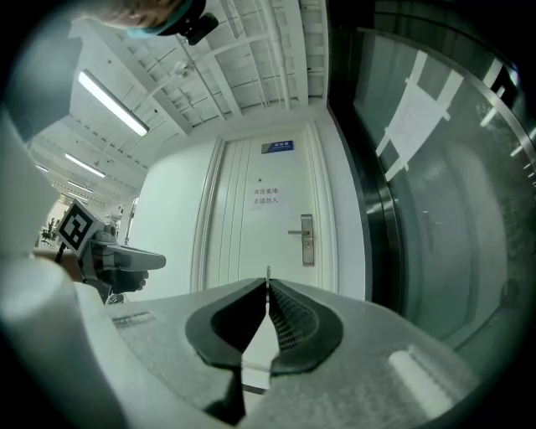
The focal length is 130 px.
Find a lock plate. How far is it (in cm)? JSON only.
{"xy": [306, 238], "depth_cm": 76.4}
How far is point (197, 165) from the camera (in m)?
1.240
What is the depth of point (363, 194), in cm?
66.3
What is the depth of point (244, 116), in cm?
134.7
